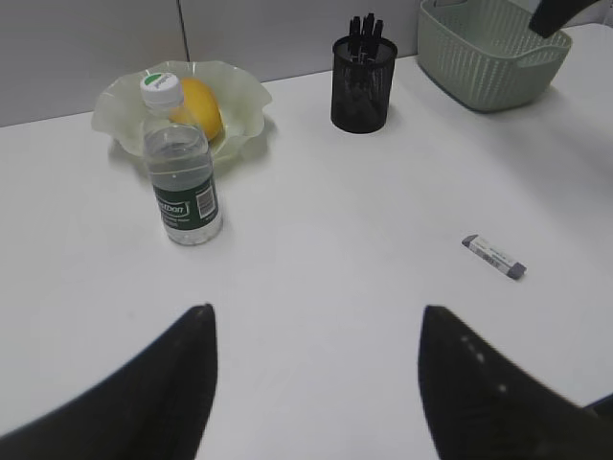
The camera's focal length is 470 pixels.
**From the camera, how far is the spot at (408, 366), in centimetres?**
Depth: 39.4 centimetres.

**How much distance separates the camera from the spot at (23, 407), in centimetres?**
The depth is 36.4 centimetres.

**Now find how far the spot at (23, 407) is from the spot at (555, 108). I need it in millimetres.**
~723 millimetres

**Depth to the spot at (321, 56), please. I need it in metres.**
Around 0.730 metres.

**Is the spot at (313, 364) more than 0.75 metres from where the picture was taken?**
Nope.

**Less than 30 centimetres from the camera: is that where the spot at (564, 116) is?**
Nope.

